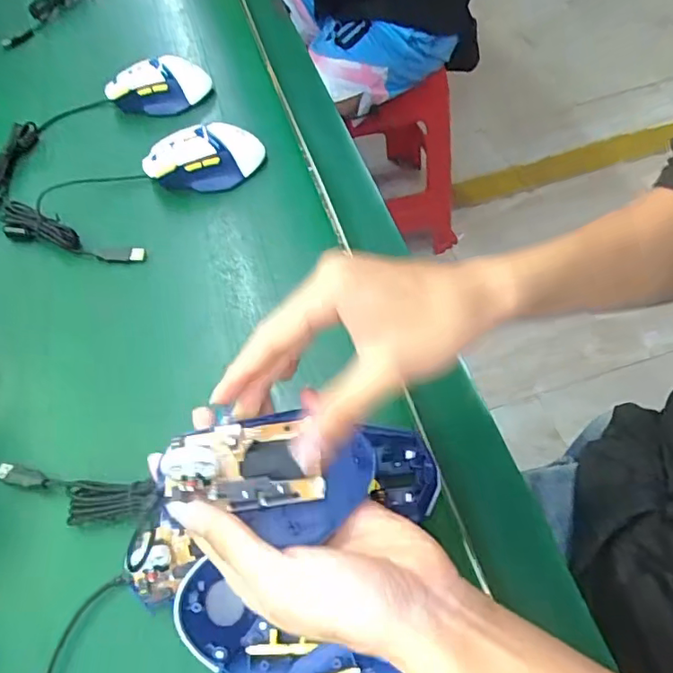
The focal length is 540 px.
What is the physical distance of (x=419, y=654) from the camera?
22.9cm

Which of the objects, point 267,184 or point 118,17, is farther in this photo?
point 118,17

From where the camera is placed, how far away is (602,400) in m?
1.194

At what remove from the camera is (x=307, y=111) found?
24.11 inches

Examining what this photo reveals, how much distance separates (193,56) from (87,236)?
13.31 inches

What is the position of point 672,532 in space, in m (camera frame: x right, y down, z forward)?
(0.211, 0.123, 0.341)

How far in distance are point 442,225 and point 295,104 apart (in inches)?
33.76

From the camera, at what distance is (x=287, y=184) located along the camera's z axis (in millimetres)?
571

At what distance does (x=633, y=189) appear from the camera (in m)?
1.456

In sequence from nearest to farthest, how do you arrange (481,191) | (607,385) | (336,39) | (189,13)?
(189,13), (336,39), (607,385), (481,191)

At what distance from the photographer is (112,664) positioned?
1.106 feet

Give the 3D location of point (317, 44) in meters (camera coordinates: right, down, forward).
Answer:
(-0.036, -0.541, 1.005)

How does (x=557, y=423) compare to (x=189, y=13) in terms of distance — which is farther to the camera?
(x=557, y=423)

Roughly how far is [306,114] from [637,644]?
563 mm

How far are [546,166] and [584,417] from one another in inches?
30.38

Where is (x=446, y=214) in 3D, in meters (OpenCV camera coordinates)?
(0.287, -0.320, 1.418)

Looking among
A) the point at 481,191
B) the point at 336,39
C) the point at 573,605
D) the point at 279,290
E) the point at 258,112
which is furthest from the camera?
the point at 481,191

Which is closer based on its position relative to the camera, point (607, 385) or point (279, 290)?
point (279, 290)

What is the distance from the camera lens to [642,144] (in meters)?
1.615

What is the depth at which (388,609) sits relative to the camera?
0.229m

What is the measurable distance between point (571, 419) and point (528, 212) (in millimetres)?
545

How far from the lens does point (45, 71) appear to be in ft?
2.445

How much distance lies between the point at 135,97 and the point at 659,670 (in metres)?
0.699
